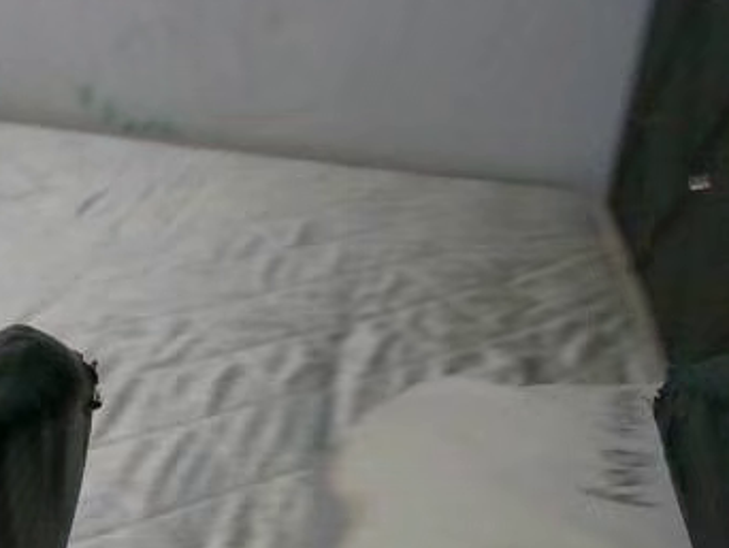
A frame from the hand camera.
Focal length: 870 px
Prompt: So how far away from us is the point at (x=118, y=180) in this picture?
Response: 1188 mm

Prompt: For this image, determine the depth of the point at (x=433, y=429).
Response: 515 mm

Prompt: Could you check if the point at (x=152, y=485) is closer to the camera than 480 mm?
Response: no

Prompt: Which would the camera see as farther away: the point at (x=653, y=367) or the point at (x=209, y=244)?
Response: the point at (x=209, y=244)

